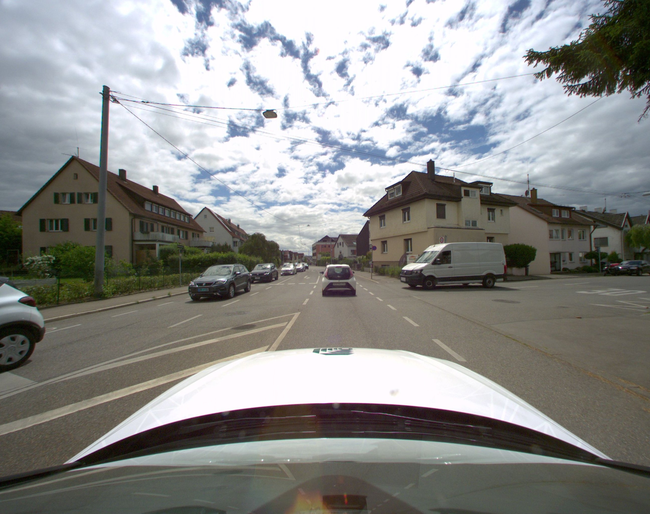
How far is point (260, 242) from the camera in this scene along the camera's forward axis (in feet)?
150

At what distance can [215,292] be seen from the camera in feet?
35.8

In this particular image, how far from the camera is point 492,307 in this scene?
7483 millimetres

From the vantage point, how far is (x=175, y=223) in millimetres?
33936

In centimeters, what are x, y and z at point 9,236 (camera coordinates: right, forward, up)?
(-3228, 2451, 193)

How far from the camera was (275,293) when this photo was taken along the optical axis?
12251mm

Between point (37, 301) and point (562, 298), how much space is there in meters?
15.3

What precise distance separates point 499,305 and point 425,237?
14027 millimetres

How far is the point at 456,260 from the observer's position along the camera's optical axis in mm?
13239

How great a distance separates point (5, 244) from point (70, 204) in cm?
729

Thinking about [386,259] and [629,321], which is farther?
[386,259]

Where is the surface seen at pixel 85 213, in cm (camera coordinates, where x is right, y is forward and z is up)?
(-2543, 2533, 434)

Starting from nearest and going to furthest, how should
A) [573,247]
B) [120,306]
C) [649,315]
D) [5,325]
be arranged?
[5,325] → [649,315] → [120,306] → [573,247]

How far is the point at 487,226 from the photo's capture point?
23.9m

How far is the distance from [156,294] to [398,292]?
40.9ft

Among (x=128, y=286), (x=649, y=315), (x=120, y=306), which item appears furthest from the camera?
(x=128, y=286)

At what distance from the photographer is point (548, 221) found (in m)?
27.1

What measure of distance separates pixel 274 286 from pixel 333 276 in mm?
6191

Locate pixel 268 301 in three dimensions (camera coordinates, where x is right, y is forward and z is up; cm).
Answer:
(-235, 939, -176)

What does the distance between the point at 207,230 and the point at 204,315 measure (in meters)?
50.5

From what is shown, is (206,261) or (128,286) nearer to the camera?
(128,286)

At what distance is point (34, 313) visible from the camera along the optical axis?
13.4ft

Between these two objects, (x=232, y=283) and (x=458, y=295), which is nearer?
(x=458, y=295)
